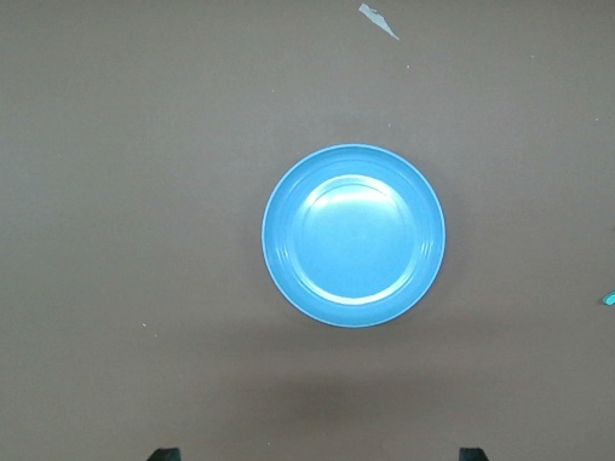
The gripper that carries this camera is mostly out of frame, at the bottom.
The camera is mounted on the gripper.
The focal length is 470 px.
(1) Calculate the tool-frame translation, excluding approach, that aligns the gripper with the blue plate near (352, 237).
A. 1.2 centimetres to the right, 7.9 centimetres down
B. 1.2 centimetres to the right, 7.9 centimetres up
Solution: B
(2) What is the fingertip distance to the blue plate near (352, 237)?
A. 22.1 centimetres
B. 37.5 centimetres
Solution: B
